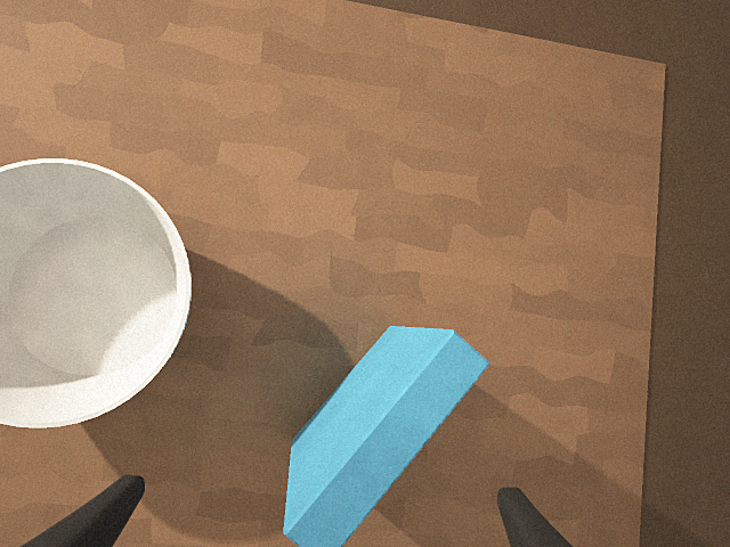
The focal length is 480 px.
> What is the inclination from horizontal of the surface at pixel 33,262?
approximately 0°
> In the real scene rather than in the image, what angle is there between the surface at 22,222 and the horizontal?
approximately 67°
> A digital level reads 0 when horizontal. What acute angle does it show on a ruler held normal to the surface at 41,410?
approximately 15°
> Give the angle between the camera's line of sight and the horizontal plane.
approximately 81°
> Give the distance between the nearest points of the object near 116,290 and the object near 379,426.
approximately 0.065 m
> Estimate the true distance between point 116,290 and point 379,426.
approximately 0.160 m
